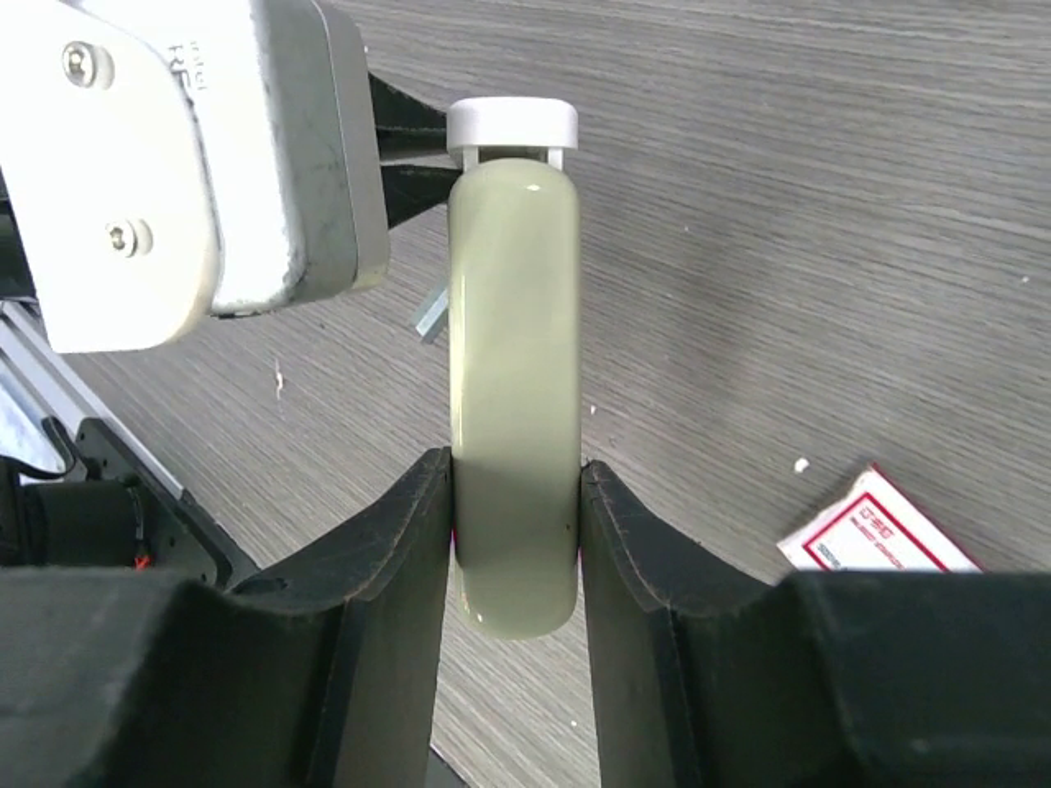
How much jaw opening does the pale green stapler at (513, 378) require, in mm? 27 mm.
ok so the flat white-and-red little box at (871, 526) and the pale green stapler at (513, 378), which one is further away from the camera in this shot The flat white-and-red little box.
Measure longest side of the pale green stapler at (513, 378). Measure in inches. 4.5 in.
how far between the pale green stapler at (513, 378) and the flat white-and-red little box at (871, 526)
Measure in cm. 13.0 cm.
